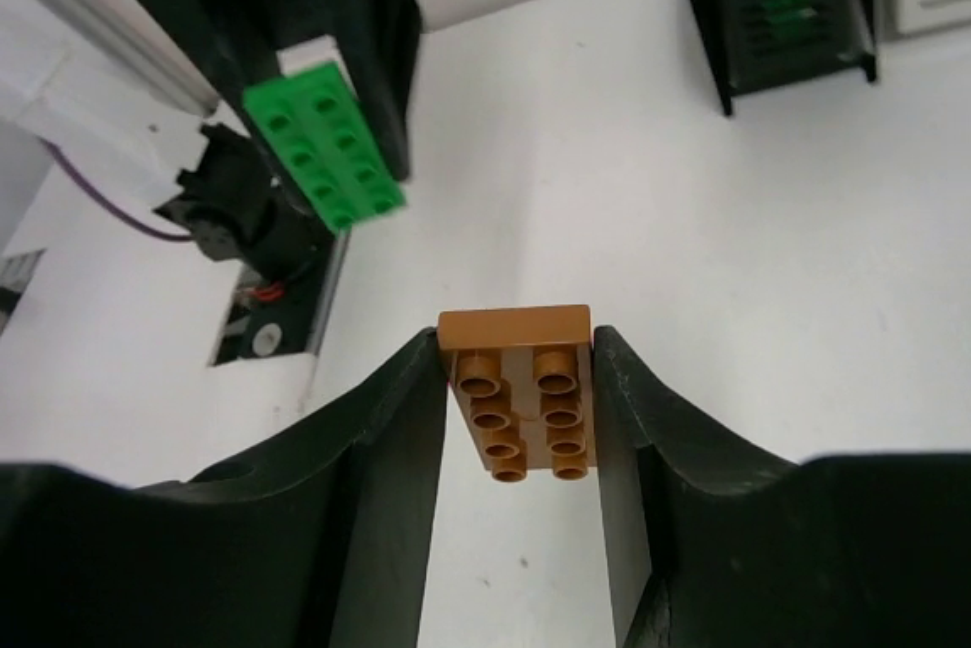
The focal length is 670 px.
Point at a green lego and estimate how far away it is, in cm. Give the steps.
Pixel: (307, 114)
Opposite edges: (288, 78), (359, 221)
Span in the image = √((359 − 288)² + (221 − 78)²) = 160 px
Actual span ≈ 5.2 cm
Depth = focal length × actual span ÷ span in the image = 670 × 5.2 ÷ 160 = 21.8 cm
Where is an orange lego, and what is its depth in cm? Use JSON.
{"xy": [516, 364], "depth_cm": 14.3}
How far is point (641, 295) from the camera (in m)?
0.459
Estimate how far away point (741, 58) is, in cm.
46.9
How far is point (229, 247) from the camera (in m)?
0.538
